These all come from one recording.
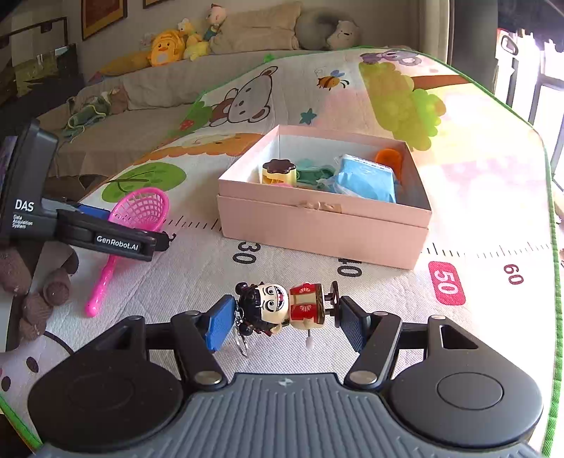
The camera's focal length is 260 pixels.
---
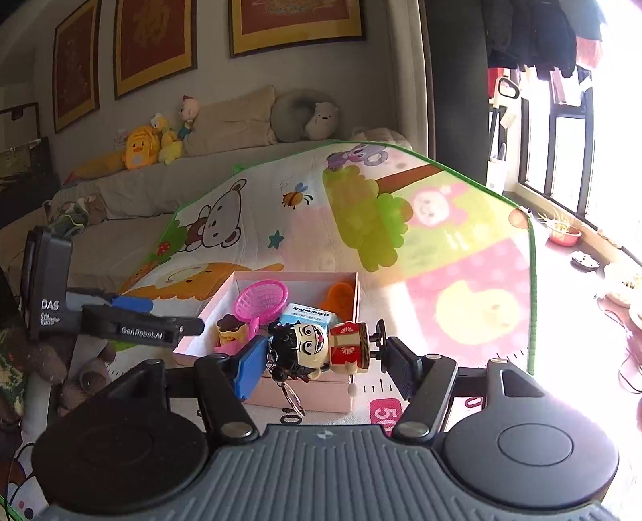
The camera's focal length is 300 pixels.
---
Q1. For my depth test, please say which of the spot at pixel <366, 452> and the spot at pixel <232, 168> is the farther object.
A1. spot at pixel <232, 168>

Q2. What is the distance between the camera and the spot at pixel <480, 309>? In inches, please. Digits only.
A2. 14.9

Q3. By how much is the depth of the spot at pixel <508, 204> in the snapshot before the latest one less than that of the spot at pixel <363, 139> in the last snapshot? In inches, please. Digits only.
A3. 21.8

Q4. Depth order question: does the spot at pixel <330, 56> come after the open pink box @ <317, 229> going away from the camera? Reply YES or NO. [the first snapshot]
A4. YES

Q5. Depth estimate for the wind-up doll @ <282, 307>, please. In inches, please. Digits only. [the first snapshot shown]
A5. 4.9

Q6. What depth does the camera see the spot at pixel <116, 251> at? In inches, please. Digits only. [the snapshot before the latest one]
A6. 6.6

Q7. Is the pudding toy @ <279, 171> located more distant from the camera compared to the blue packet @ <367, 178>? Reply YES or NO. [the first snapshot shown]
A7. YES

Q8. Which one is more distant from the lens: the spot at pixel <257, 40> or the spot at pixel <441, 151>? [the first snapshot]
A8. spot at pixel <257, 40>

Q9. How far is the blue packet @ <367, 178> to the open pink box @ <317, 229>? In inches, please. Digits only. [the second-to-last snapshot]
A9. 2.8

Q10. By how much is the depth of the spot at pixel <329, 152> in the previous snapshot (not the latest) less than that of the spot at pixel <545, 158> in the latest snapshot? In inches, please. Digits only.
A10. 81.3

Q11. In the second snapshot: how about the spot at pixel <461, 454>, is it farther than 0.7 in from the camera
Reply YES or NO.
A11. YES

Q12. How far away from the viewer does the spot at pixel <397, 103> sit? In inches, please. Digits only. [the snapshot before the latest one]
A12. 17.6

